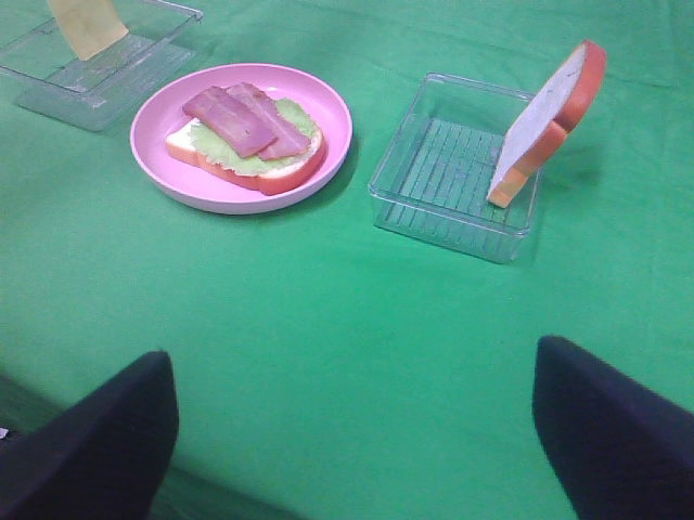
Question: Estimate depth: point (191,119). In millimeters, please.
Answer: The camera is 547mm from point (191,119).

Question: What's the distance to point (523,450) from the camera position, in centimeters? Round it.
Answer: I'd estimate 35cm.

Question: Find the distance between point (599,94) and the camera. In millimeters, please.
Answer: Looks like 624mm.

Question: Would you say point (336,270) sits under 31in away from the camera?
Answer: yes

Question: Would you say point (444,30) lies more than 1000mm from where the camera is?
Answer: no

